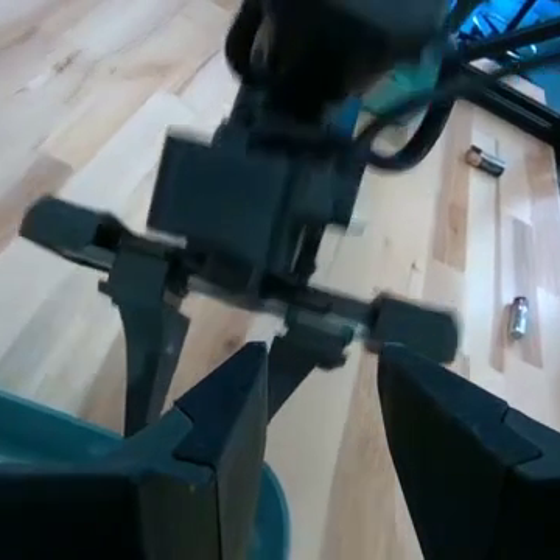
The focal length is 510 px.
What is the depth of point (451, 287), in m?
0.483
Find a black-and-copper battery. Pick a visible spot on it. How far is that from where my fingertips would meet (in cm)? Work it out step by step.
Where the fingertips would meet: pixel (322, 373), depth ≈ 11.0 cm
Black-and-copper battery: pixel (486, 162), depth ≈ 63.4 cm
Forward = object depth − fingertip depth = 63.4 − 11.0 = 52.4 cm
Right of the fingertips ≈ 25.6 cm
Down from the fingertips ≈ -17.5 cm
Total distance = √(forward² + right² + down²) = √(52.4² + 25.6² + (-17.5)²) = 60.9 cm
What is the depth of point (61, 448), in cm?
26.4
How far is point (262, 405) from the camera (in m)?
0.096
